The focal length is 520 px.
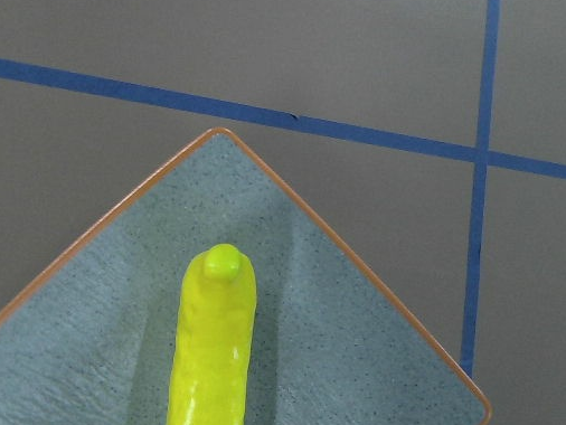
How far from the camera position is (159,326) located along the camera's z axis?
9.65 inches

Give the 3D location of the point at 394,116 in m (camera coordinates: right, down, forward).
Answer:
(0.072, -0.062, 0.335)

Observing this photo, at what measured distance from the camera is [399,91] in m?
0.34

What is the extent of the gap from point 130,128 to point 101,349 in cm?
12.1

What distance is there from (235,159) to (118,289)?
0.08m

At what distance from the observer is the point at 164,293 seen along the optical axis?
0.24 meters

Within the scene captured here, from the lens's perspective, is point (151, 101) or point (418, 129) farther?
point (418, 129)

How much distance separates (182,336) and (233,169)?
79mm

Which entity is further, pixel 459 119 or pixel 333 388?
pixel 459 119

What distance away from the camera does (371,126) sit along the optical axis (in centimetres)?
33.1

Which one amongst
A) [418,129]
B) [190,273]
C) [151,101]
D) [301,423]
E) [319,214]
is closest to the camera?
[190,273]

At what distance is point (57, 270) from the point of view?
222mm

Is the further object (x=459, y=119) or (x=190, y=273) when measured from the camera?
(x=459, y=119)

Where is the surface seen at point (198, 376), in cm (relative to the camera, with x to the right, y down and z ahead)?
(-3.7, 7.2, 23.1)

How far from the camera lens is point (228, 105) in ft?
1.00

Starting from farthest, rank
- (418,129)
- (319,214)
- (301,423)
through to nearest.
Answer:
1. (418,129)
2. (319,214)
3. (301,423)

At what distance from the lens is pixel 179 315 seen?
23.6cm

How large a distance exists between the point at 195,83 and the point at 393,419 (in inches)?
8.46

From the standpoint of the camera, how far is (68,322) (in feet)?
0.75

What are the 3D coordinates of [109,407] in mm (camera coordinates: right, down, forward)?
(-80, 89, 239)

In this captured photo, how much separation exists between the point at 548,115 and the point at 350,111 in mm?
154

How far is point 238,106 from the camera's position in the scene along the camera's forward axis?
0.31 meters

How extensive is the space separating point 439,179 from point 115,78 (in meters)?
0.21
